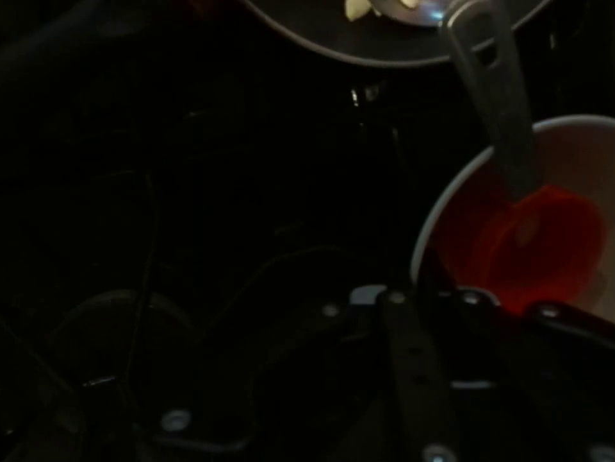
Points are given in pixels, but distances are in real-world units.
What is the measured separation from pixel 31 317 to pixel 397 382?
0.245m

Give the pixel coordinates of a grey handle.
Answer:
(501,116)

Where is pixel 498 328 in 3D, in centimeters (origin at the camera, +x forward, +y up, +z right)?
(10.7, -2.2, 4.4)

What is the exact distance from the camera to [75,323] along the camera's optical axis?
0.263 metres

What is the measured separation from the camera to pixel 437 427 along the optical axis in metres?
0.073

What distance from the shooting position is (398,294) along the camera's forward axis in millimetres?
129

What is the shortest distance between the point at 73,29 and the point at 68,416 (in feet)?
0.653

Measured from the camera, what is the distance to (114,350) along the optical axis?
26.0cm

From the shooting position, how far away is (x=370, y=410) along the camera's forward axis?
0.089m

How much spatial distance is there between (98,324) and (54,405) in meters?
0.051

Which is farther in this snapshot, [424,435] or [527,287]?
[527,287]

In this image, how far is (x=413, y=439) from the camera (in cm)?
7.1

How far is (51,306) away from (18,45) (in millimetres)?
147

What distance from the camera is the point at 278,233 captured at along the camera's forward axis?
270 millimetres

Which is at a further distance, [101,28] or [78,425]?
[78,425]

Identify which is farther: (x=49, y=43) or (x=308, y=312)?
(x=49, y=43)

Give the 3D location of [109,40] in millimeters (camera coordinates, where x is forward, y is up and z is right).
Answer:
(183, 73, -76)

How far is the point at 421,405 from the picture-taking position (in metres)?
0.079
